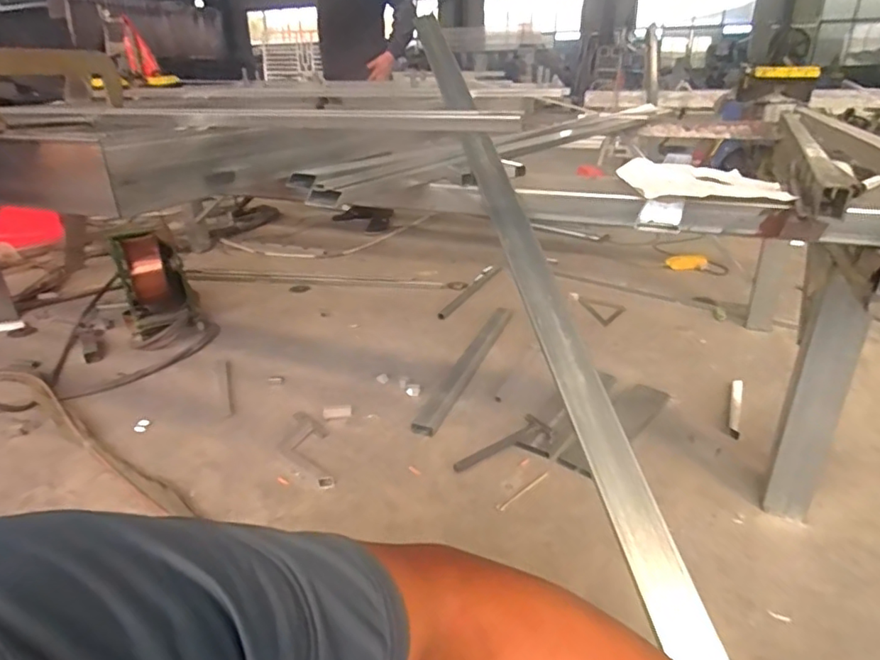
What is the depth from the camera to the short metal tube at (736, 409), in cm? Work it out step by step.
Edges: (737, 379), (733, 437)
Actual size across the view ≈ 15.9 cm
Size in the image = √((737 − 733)² + (437 − 379)²) = 58 px
Focal length ≈ 550 px
Depth = focal length × actual size / size in the image = 550 × 15.9 / 58 = 150.8 cm
